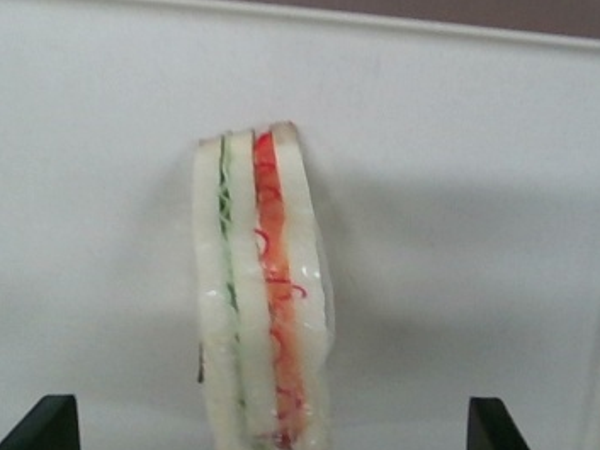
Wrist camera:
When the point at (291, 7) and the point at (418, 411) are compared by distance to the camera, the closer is the point at (291, 7).
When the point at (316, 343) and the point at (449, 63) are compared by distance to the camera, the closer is the point at (316, 343).
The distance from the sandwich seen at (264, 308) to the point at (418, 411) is 13.1cm.
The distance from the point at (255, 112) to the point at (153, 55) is 5.3cm.
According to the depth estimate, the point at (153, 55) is 29.9cm from the camera.
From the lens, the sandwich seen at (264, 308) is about 26.3cm away.
